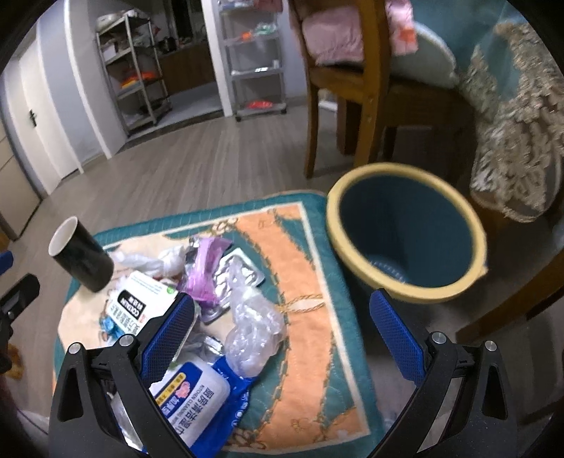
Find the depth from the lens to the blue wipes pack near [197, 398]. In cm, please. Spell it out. Fourteen centimetres
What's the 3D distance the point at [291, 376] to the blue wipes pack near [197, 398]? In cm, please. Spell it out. Ten centimetres
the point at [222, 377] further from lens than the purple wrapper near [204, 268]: No
